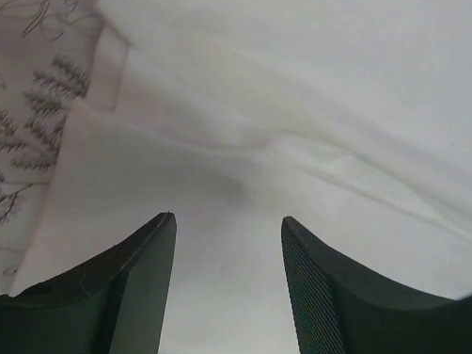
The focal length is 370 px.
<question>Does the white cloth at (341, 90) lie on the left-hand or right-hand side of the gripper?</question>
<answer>Right.</answer>
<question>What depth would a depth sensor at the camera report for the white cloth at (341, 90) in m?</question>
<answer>0.175m.</answer>
